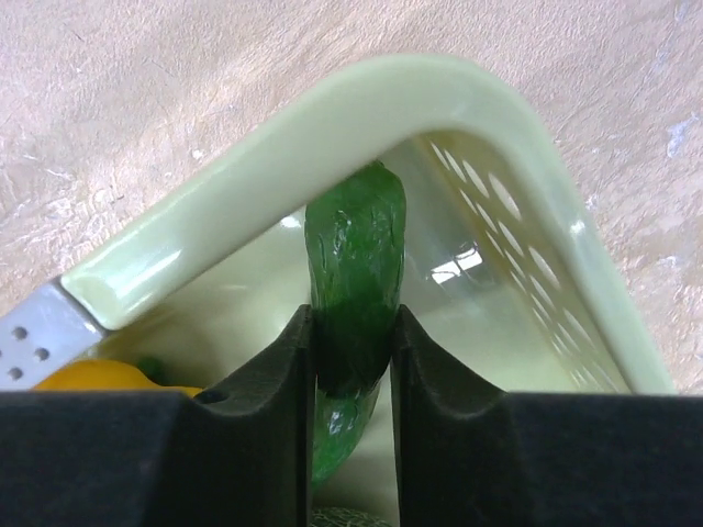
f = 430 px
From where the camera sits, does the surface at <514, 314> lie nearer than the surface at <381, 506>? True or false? true
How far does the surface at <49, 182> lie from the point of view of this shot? 0.137 meters
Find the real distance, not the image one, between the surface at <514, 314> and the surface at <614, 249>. 0.040 meters
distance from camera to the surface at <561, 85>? 0.126 meters
